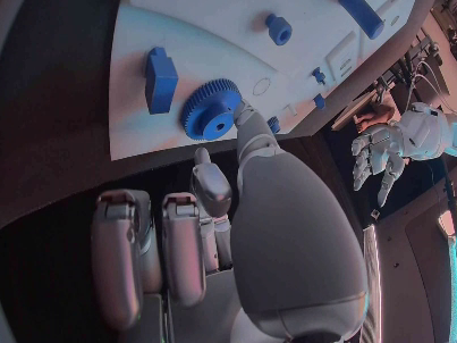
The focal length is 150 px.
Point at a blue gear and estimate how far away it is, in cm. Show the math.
Position in the image: (212, 108)
Edges: (189, 138), (233, 83)
Apparent size = sqrt((233 - 189)^2 + (138 - 83)^2) = 70 px
Real size ≈ 5.8 cm
Depth = focal length * real size / apparent size = 150 * 5.8 / 70 = 12.4 cm
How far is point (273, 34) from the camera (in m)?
0.078
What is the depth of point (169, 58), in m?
0.069
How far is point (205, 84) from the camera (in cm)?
11.4
